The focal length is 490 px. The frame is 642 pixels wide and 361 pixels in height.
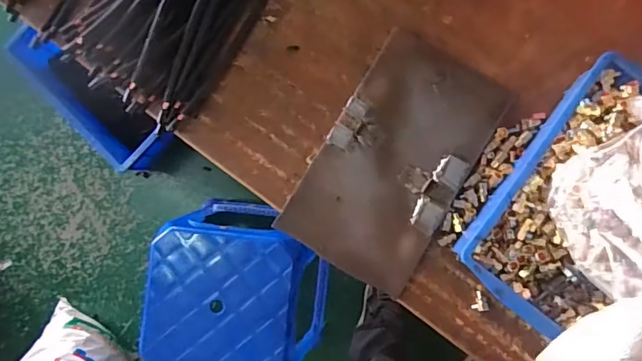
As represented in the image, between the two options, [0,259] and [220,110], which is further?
[0,259]

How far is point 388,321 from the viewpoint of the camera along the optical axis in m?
1.256

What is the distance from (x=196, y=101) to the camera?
0.649m

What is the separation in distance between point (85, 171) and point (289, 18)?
3.521 ft

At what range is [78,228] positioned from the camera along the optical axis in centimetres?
147.6

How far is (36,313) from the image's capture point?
4.890ft

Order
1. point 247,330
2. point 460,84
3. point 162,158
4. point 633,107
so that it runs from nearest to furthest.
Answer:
1. point 633,107
2. point 460,84
3. point 247,330
4. point 162,158

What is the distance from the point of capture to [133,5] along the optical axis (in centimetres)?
60.6

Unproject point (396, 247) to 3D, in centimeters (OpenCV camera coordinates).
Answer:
(9.4, 8.3, 61.4)

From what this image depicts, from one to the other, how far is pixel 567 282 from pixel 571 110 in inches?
7.85

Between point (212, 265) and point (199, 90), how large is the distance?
17.29 inches

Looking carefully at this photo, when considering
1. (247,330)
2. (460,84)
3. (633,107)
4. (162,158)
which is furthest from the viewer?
(162,158)

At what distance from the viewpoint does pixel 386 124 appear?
0.618m

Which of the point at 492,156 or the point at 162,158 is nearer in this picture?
the point at 492,156

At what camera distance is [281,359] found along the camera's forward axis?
0.949 metres

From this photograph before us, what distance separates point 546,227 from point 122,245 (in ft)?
4.078

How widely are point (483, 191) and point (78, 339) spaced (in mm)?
1138

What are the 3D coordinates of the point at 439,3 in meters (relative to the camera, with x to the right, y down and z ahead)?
(0.155, -0.231, 0.640)

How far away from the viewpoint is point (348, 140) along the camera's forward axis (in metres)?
0.617

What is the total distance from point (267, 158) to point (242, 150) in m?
0.036

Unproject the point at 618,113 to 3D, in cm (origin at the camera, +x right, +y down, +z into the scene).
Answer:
(32.3, -7.3, 53.4)

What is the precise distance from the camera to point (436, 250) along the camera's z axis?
0.625 meters
